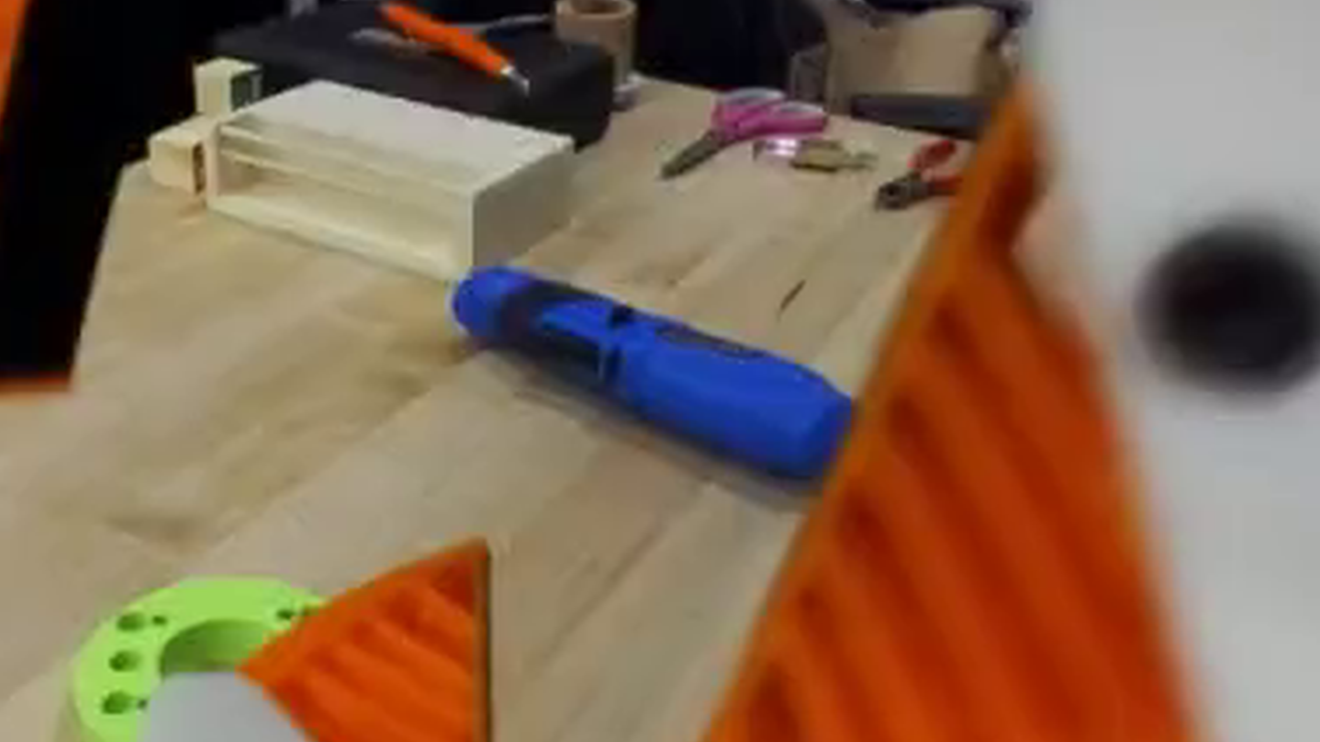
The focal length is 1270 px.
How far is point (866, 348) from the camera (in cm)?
63.9
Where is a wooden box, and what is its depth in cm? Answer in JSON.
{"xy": [383, 176], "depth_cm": 69.4}
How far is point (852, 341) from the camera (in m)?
0.645
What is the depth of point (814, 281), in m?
0.702
